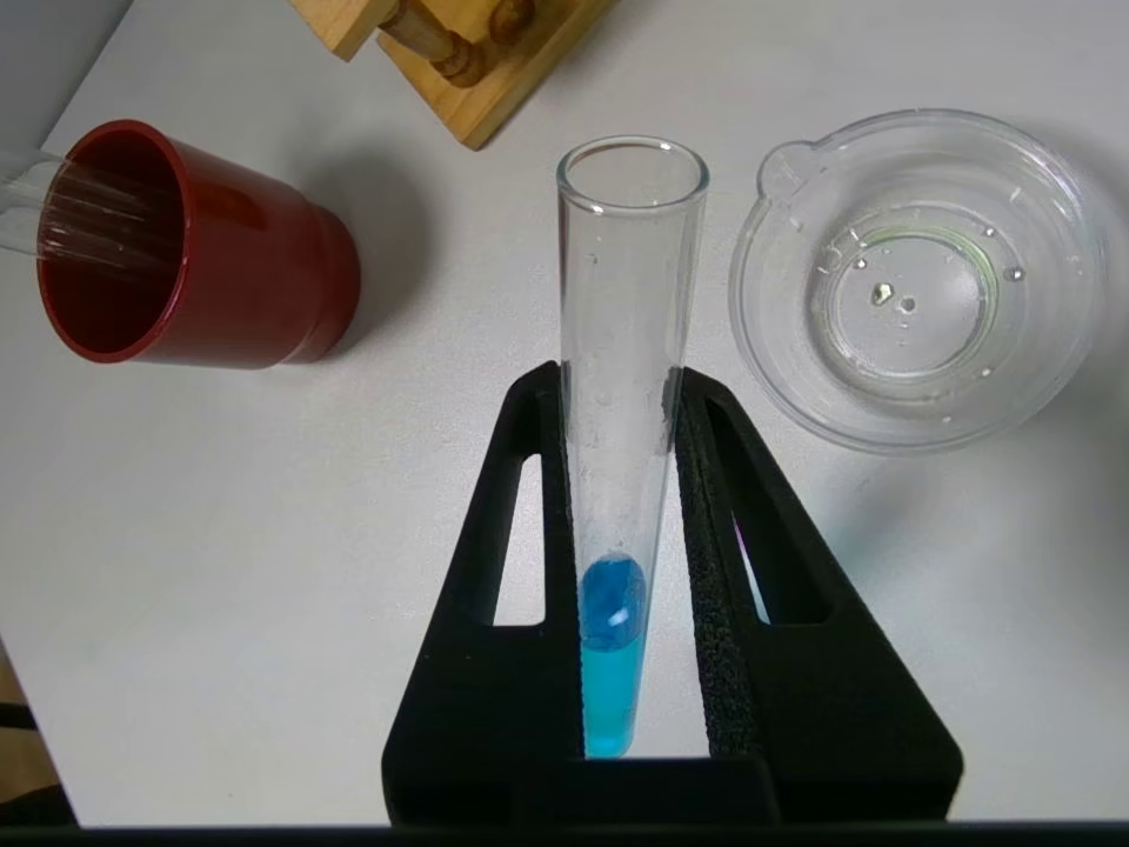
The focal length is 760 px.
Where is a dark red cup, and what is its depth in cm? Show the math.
Pixel: (249, 304)
Endpoints: (194, 363), (204, 152)
Size in the image = sqrt((204 - 194)^2 + (363 - 152)^2) = 211 px
Actual size: about 7.3 cm
Distance = focal length * actual size / size in the image = 760 * 7.3 / 211 = 26.3 cm
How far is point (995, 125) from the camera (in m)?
0.209
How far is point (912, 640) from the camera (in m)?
0.230
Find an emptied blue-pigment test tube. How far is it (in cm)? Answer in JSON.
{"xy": [620, 468], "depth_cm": 12.3}
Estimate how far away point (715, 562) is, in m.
0.092
